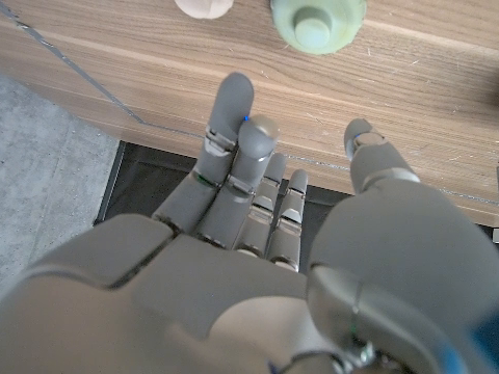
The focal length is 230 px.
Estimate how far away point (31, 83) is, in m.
0.455
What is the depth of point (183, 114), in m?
0.432
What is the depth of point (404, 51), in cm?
18.9
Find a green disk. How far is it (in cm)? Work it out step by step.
Location: (318, 21)
Edges: (276, 27), (360, 27)
Size in pixels = 360 - 276 = 84 px
True size ≈ 5.8 cm
Distance from the camera = focal length · true size / size in pixels = 230 · 5.8 / 84 = 15.9 cm
